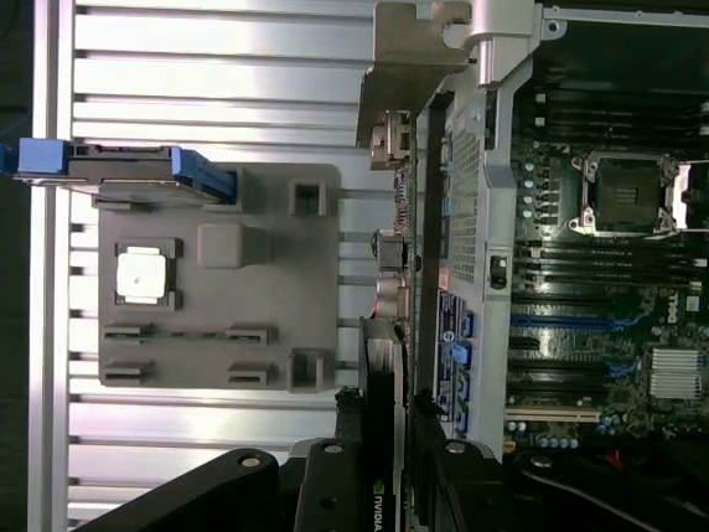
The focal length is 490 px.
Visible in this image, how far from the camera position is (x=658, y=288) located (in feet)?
1.410

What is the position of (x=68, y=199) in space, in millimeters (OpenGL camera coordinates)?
(-264, 62, -451)

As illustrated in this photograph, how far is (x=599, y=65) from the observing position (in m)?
0.362

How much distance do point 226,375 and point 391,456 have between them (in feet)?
1.048

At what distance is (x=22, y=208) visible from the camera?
1.287 meters

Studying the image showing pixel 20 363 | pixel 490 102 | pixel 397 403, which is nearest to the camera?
pixel 397 403

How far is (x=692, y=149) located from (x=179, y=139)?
46.3 centimetres

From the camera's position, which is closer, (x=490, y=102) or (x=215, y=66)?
(x=490, y=102)

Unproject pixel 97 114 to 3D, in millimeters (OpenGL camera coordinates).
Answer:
(-236, 139, -449)

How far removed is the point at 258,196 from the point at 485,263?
0.236m

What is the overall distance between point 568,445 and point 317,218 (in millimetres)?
303

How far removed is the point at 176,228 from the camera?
1.457 feet

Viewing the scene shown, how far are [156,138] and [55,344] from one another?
8.43 inches

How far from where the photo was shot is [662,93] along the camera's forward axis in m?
0.420

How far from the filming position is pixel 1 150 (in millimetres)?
289

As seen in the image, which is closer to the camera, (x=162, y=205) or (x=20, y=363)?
(x=162, y=205)

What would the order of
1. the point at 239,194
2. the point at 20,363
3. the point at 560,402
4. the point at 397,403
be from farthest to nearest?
the point at 20,363, the point at 560,402, the point at 239,194, the point at 397,403

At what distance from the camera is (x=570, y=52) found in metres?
0.336

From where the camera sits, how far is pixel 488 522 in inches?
3.13

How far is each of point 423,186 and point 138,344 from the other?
0.936ft

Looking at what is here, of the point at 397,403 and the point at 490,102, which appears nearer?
the point at 397,403

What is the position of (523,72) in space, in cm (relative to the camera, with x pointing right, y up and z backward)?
(10.3, 11.7, -29.2)

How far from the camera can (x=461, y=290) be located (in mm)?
345
